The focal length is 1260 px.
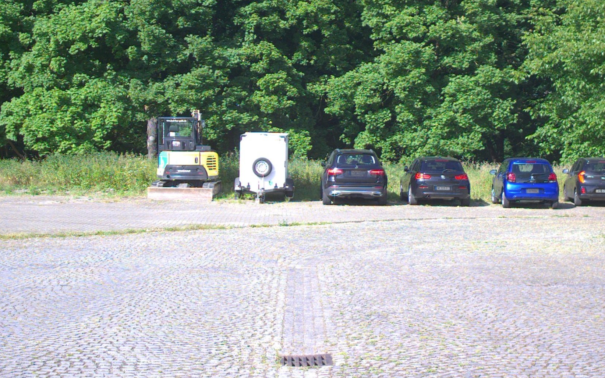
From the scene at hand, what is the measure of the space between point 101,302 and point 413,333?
362cm

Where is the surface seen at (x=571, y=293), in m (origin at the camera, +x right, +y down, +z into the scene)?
(3.01, 1.16, 14.16)

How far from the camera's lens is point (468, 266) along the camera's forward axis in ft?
57.8

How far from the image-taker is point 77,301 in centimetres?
1338

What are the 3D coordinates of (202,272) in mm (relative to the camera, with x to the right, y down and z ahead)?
(-1367, 1130, 17164)

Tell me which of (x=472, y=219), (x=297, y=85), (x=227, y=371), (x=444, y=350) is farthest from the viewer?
(x=297, y=85)

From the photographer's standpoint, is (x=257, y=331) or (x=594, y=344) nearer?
(x=594, y=344)

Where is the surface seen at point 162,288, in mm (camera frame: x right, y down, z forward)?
(-1665, 1175, 14948)

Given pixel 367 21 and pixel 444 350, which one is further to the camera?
pixel 367 21

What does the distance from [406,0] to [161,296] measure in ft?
121

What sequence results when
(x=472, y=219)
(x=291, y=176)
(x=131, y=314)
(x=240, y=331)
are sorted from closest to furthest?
(x=240, y=331) < (x=131, y=314) < (x=472, y=219) < (x=291, y=176)

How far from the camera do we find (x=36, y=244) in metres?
22.1

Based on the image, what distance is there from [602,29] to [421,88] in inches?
323

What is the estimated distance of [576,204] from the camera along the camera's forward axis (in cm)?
3866

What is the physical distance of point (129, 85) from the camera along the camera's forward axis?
48.9 meters

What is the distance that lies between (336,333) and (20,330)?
9.45ft

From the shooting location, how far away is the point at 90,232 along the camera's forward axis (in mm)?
24708

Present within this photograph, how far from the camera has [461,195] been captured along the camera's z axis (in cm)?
3640

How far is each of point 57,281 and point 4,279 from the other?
35.7 inches

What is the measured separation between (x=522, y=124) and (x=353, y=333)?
42.3 m

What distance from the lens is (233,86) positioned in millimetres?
52219

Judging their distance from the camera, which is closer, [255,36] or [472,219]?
[472,219]

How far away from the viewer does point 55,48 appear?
49.0m
